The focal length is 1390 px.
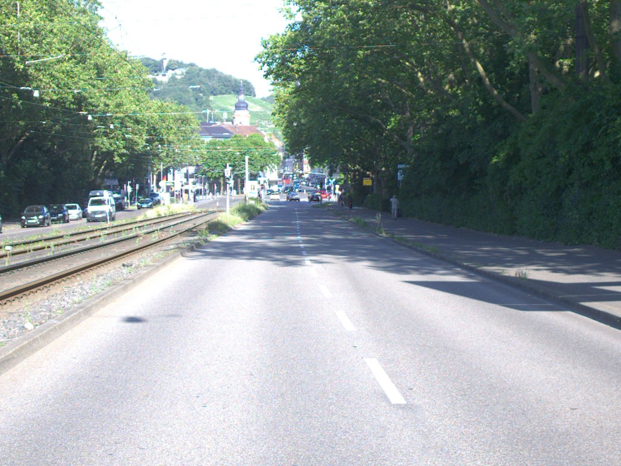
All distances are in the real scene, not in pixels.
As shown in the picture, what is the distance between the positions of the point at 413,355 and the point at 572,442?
4.84 metres

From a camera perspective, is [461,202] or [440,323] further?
[461,202]

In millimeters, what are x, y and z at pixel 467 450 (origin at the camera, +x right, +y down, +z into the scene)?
(971, 1334, 8645)

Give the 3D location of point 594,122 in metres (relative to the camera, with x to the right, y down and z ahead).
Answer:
(8.17, -3.17, 40.23)

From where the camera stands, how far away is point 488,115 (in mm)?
52854

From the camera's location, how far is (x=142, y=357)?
44.0ft

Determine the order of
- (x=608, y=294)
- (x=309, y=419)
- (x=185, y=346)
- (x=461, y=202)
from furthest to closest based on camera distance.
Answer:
(x=461, y=202)
(x=608, y=294)
(x=185, y=346)
(x=309, y=419)

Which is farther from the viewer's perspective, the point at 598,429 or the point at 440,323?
the point at 440,323

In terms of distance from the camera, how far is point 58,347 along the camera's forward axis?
14021 millimetres

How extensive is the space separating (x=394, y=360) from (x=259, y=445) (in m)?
4.97

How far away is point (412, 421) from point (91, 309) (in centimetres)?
869

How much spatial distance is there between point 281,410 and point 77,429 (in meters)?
1.61

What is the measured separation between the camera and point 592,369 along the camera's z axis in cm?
1288

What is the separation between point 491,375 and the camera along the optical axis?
12301 millimetres

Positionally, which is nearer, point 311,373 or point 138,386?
point 138,386

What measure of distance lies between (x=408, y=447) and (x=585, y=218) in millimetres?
32379

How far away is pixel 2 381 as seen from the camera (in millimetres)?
11532

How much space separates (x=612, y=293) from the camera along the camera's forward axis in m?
20.9

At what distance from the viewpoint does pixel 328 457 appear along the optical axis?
8382mm

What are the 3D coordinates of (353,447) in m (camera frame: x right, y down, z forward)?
(0.27, 1.32, 8.68)

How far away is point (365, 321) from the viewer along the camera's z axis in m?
17.4

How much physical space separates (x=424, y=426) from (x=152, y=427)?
6.06 ft

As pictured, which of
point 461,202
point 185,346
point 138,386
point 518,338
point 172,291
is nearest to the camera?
point 138,386
